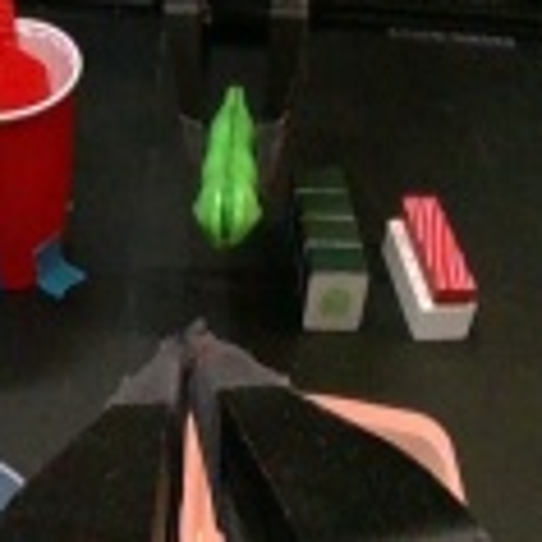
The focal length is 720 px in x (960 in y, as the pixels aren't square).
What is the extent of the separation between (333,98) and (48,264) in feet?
0.959

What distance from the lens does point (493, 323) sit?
496 millimetres

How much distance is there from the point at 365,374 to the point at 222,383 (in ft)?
1.200

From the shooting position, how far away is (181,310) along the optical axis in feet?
1.539

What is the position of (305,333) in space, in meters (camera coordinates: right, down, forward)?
(0.021, 0.030, 0.471)

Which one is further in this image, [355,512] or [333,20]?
[333,20]

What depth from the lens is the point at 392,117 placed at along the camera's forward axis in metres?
0.637

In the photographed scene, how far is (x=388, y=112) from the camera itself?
641 millimetres

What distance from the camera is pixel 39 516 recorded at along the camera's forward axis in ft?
0.231

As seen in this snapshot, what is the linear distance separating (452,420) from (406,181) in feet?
0.606

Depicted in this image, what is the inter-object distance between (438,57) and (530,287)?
0.247 metres

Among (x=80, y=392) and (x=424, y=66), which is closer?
(x=80, y=392)

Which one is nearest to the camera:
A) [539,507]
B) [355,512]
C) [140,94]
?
[355,512]

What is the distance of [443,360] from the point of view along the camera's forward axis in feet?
1.545

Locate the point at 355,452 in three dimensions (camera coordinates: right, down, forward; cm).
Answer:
(0.9, 1.5, 8.0)

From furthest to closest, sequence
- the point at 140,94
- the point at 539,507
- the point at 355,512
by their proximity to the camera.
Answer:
the point at 140,94
the point at 539,507
the point at 355,512

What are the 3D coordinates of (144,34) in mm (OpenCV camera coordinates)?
(-121, -171, 680)

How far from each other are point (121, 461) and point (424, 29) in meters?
0.709

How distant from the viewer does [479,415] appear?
17.60 inches

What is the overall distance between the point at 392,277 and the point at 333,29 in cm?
28.2

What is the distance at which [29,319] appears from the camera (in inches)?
17.65

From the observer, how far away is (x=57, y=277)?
1.539 feet

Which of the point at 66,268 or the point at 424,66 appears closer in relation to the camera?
the point at 66,268
